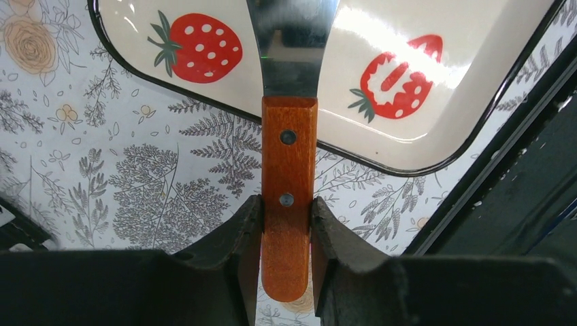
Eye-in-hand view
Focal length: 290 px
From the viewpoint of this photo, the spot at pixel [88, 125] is 9.2 in away.
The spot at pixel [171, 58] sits 7.9 in from the camera.
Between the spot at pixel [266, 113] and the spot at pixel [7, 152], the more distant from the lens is the spot at pixel [7, 152].
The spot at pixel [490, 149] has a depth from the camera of 8.4 in.
